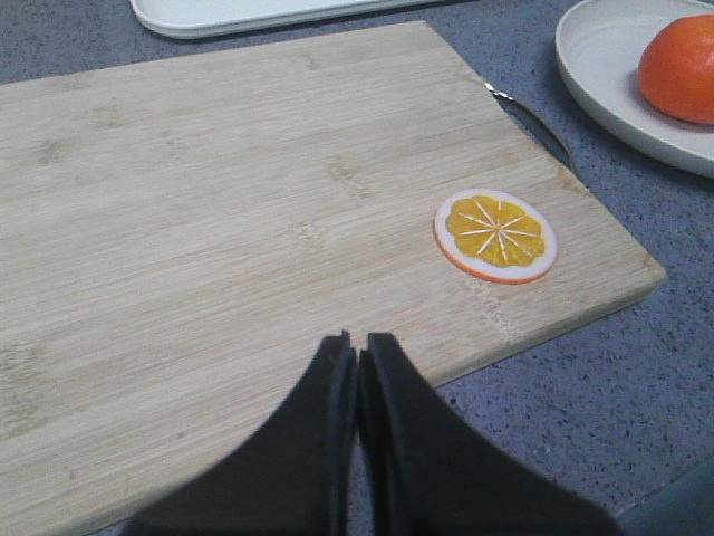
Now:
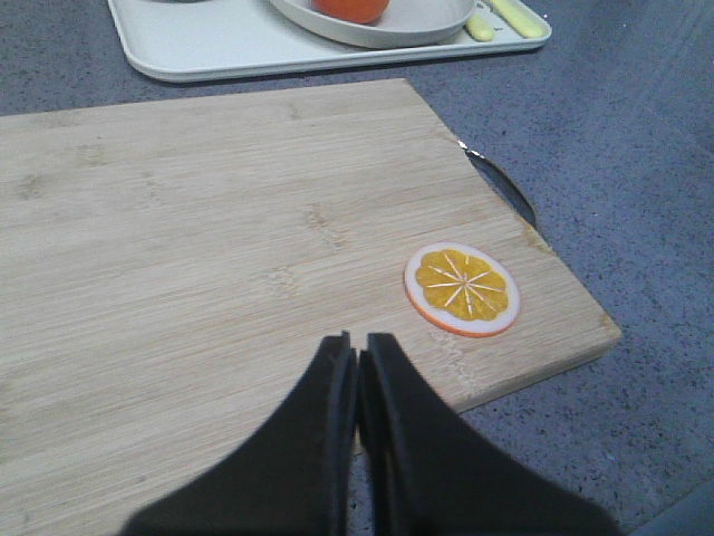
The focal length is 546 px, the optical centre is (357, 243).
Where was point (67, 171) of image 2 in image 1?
[85, 134]
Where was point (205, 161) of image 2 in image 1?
[223, 117]
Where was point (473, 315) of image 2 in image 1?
[508, 261]
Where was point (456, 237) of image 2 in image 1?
[487, 182]
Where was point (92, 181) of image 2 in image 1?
[110, 143]
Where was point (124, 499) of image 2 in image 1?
[165, 455]
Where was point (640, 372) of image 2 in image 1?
[686, 313]
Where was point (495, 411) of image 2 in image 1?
[535, 358]
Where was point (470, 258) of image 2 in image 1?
[502, 204]
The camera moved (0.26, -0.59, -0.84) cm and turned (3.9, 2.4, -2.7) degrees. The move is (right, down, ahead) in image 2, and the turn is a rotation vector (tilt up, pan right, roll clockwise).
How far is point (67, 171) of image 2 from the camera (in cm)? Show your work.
In image 1: (85, 134)
Lens distortion: small
Corrected for the turn = (85, 134) rotated by (-3.9, -2.4, 2.7) degrees = (64, 157)
Parallax in y = 157 - 171 = -14 px
Pixels from centre = 157 - 243 = -86 px
Depth = (focal length * move down - pixels from centre * move ahead) / parallax = (546 * (-0.59) - (-86) * (-0.84)) / (-14) = (-322.14 - 72.24) / (-14) = -394.38 / (-14) = 28.2 cm
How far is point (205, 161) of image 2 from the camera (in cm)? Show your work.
In image 1: (223, 117)
Lens distortion: small
Corrected for the turn = (223, 117) rotated by (-3.9, -2.4, 2.7) degrees = (206, 148)
Parallax in y = 148 - 161 = -13 px
Pixels from centre = 148 - 243 = -95 px
Depth = (focal length * move down - pixels from centre * move ahead) / parallax = (546 * (-0.59) - (-95) * (-0.84)) / (-13) = (-322.14 - 79.8) / (-13) = -401.94 / (-13) = 30.9 cm
